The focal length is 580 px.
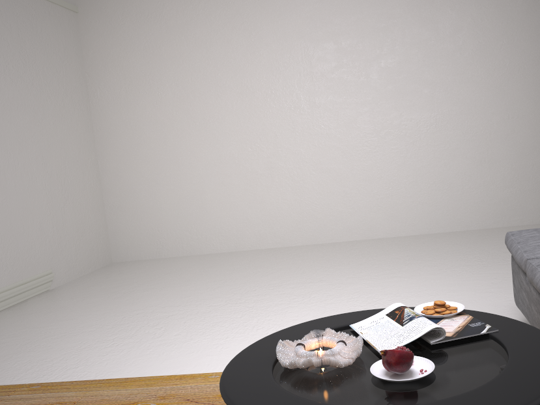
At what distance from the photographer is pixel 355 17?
613 cm

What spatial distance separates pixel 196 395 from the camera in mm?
2639

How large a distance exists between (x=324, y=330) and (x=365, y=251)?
12.5 feet

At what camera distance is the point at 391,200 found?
20.5 ft

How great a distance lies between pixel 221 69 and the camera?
21.3 feet

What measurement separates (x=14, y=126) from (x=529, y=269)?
4672 millimetres

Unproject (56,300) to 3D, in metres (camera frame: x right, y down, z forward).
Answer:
(-1.87, 0.86, 5.20)

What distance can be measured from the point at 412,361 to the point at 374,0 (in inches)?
210

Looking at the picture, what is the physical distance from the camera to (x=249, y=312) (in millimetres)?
3974

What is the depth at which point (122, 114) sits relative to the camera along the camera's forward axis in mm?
6772

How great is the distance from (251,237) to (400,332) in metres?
4.94

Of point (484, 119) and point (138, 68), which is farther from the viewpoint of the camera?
point (138, 68)

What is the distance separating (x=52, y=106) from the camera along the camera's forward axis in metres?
6.08

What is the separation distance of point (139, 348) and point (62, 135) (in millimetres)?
3436

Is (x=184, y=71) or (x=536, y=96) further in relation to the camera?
(x=184, y=71)

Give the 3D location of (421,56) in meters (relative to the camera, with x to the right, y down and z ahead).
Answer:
(1.61, -1.56, 6.04)

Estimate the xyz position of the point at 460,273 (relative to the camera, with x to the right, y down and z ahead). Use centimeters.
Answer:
(144, 54, 429)

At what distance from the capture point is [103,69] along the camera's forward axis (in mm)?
6759

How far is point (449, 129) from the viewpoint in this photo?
6.06 m

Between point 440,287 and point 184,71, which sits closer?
point 440,287

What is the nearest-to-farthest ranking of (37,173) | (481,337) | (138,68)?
(481,337) < (37,173) < (138,68)

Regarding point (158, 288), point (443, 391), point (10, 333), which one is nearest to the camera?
point (443, 391)

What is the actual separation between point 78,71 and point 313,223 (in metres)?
3.17
